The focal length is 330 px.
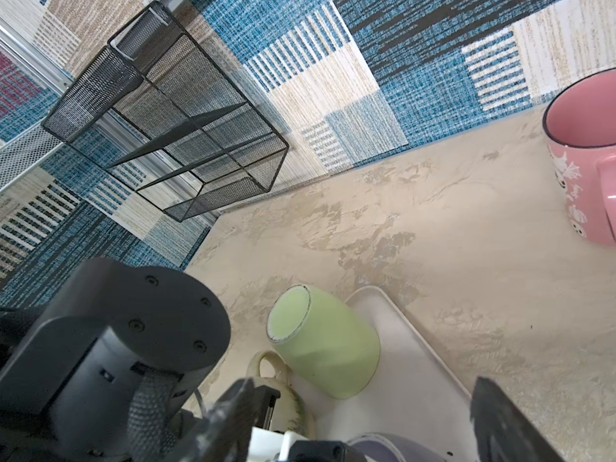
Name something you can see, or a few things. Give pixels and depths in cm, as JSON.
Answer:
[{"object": "tray", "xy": [407, 359], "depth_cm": 32.7}]

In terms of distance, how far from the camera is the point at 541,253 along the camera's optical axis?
296 millimetres

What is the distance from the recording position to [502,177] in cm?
38.2

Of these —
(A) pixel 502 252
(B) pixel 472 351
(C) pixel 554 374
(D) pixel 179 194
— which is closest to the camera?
(C) pixel 554 374

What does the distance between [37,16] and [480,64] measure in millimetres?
811

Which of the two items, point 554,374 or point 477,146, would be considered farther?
point 477,146

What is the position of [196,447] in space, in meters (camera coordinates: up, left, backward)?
(-0.041, 0.022, -0.075)

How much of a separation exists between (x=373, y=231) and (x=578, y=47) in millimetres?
362

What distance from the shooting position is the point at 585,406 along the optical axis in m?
0.215

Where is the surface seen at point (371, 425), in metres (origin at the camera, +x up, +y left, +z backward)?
(-0.172, -0.062, -0.316)

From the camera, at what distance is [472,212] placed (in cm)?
38.1

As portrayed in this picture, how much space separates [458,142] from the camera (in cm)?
47.7

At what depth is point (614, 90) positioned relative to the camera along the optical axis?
0.737 feet

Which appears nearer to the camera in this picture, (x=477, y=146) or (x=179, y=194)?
(x=477, y=146)

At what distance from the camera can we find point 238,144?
72.0 centimetres

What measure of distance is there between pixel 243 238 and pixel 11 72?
1.829 ft

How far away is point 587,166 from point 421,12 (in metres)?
0.330

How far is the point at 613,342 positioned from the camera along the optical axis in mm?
221
